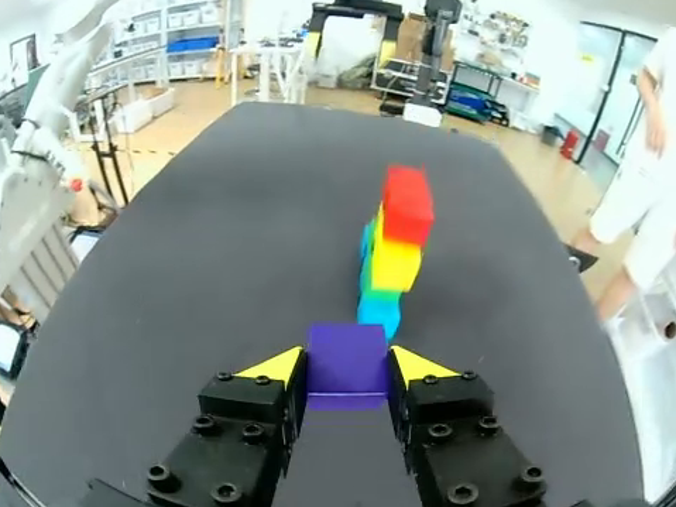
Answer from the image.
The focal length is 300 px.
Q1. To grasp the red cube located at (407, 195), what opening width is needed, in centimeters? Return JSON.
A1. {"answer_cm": 3.5}

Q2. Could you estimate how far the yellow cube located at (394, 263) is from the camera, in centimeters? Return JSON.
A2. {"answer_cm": 21.2}

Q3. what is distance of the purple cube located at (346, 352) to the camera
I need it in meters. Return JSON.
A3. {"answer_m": 0.109}

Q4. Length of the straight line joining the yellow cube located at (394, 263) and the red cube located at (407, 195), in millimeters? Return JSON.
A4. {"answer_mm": 50}

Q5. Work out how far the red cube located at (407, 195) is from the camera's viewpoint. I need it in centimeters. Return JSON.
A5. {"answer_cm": 21.4}

